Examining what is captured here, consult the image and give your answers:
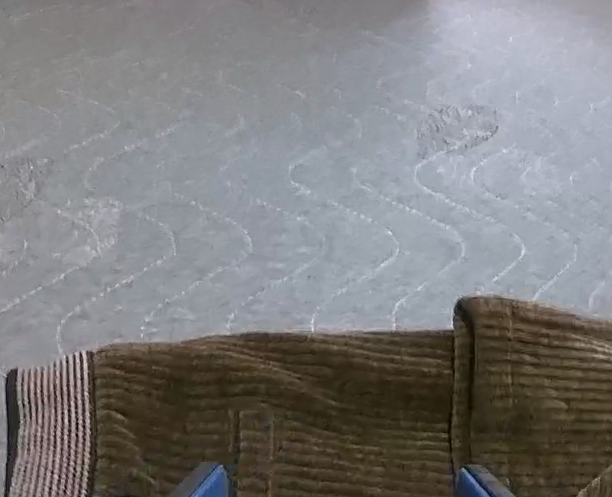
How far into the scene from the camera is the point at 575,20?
0.864 metres

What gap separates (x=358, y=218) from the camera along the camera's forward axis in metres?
0.448

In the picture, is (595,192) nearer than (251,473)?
No

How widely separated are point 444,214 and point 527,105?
0.242 meters

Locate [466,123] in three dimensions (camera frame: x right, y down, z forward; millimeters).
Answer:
(153, -125, 568)

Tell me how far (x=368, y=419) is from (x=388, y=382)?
0.023m

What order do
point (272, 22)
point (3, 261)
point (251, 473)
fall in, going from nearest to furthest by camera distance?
1. point (251, 473)
2. point (3, 261)
3. point (272, 22)

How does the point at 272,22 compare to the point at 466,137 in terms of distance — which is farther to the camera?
the point at 272,22

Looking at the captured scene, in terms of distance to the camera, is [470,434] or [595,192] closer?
[470,434]

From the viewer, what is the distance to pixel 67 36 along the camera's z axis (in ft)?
1.996

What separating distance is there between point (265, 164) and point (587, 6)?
78.9cm

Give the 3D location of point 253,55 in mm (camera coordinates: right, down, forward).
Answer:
(-55, -201, 607)

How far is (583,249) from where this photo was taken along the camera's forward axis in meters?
0.461

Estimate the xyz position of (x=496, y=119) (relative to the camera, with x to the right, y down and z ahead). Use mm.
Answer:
(189, -134, 583)

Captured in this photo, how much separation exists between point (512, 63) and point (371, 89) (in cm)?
22.6

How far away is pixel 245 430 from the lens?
0.930 ft

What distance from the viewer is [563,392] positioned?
29.9cm

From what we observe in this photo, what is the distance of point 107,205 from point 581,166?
435 millimetres

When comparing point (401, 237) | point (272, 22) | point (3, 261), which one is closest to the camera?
point (3, 261)

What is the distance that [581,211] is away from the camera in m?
0.498

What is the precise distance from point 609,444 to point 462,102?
15.77 inches

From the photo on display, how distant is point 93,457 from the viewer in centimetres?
23.9

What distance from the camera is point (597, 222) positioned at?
1.612 ft
